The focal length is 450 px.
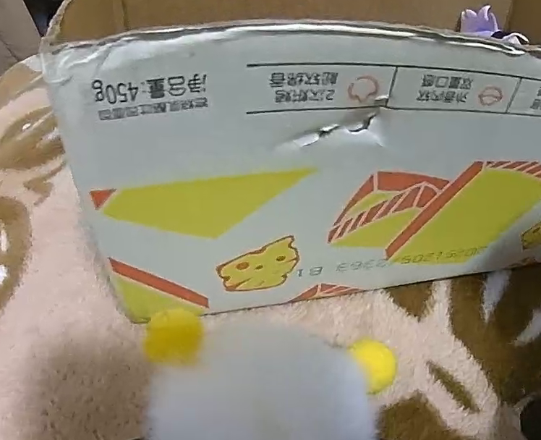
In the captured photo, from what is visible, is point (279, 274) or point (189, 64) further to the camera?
point (279, 274)

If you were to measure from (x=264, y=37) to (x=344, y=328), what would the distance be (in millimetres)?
115

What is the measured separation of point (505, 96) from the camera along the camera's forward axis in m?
0.111

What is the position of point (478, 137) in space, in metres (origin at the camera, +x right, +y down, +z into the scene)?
(0.062, -0.026, 0.122)

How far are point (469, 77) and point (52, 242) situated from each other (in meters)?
0.193

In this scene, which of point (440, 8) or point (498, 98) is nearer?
point (498, 98)

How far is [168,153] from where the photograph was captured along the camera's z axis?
0.108m

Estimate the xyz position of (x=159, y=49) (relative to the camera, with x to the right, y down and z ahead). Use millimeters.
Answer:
(-23, -36, 87)

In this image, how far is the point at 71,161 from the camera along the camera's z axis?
0.340 ft

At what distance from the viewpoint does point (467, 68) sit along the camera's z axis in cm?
10.2

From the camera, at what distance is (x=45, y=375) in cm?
15.6

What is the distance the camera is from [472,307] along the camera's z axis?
0.179 meters

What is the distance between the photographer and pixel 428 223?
15.0cm

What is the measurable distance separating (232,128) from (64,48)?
4.4 cm

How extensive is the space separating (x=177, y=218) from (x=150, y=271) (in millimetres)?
25

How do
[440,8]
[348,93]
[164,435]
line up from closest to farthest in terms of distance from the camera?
[164,435], [348,93], [440,8]

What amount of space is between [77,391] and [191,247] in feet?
0.253

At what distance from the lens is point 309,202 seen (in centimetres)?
13.1

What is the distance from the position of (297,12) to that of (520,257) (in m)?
0.167

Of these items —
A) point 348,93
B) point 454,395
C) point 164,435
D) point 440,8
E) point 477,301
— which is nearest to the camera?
point 164,435

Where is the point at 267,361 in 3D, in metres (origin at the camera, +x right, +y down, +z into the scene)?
(-0.001, 0.029, 0.088)

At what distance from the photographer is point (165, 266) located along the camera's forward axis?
0.139 meters
